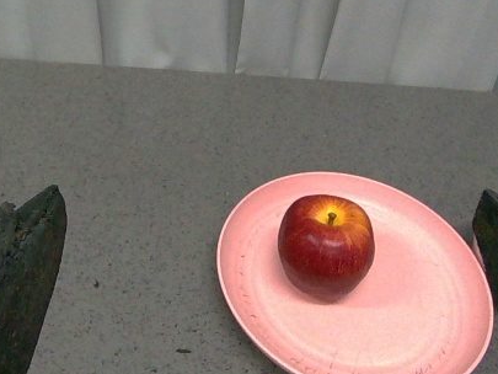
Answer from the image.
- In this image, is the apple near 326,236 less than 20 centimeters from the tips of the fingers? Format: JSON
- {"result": false}
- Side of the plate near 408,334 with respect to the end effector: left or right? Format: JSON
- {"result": "right"}
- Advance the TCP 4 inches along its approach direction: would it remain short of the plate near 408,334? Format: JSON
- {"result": true}
